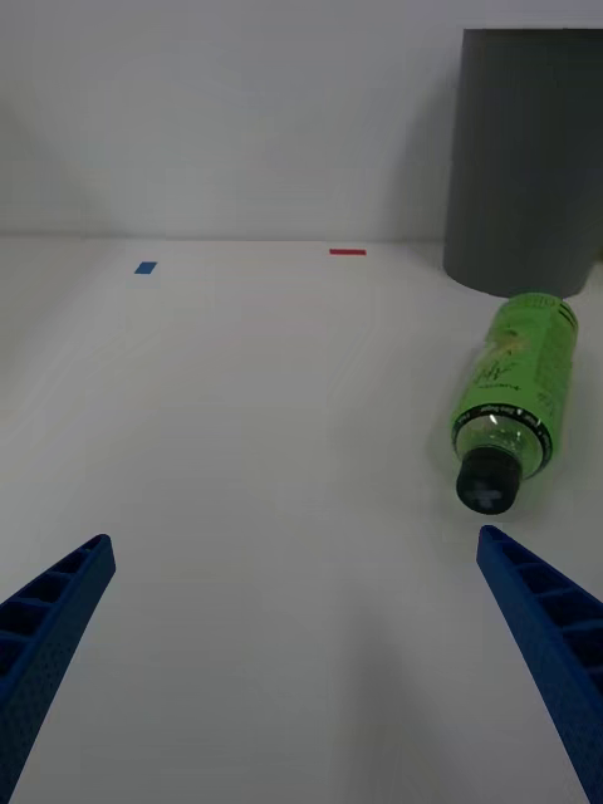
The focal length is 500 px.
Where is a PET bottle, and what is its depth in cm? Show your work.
Pixel: (519, 391)
Endpoints: (463, 394), (563, 413)
Size in the image = √((563 − 463)² + (413 − 394)²) = 102 px
True size ≈ 5.7 cm
Distance from the camera = focal length × true size ÷ size in the image = 500 × 5.7 ÷ 102 = 27.9 cm
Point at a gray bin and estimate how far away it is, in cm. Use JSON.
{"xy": [526, 157], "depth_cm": 43.6}
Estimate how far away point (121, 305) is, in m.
0.497
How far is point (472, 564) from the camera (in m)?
0.255
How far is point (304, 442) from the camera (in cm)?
33.1
